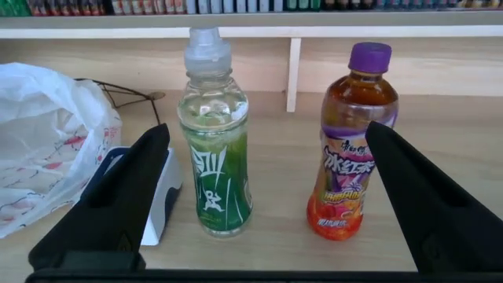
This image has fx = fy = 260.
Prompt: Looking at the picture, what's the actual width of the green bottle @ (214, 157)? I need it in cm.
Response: The green bottle @ (214, 157): about 5.8 centimetres.

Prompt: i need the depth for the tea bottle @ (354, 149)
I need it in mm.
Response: It's roughly 219 millimetres from the lens.

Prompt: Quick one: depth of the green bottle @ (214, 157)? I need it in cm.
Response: Roughly 24.1 centimetres from the viewpoint.

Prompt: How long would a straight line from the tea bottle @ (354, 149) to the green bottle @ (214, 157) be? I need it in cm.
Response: Roughly 12.4 centimetres.

